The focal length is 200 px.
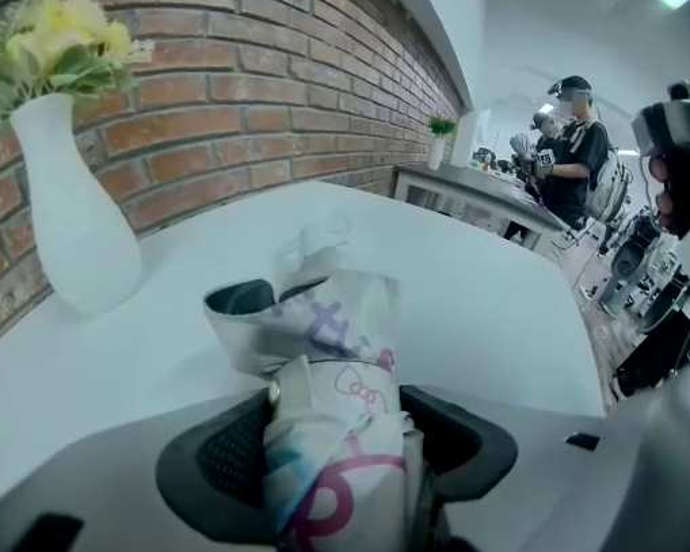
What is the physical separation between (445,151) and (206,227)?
7.299 ft

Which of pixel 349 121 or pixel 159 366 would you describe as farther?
pixel 349 121

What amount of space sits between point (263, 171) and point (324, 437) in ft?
1.52

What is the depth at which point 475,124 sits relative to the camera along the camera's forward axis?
179.1 centimetres

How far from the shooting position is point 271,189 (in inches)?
16.81

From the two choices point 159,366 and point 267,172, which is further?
point 267,172

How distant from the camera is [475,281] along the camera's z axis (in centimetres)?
21.4

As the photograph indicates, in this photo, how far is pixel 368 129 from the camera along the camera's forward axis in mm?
626

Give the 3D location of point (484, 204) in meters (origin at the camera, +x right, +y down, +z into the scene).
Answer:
(0.594, -0.313, 0.764)

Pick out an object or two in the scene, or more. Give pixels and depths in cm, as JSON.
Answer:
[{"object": "umbrella", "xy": [323, 353], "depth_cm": 8.2}]

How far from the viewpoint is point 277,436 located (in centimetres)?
6.0

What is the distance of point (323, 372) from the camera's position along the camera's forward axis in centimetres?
7.5

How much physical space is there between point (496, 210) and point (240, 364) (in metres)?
1.01

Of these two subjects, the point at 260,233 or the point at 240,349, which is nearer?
the point at 240,349

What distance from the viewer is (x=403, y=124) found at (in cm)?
81.4

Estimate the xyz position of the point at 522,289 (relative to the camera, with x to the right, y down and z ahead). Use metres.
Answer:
(0.223, 0.014, 0.212)

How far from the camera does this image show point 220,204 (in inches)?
13.40

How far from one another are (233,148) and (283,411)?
421mm
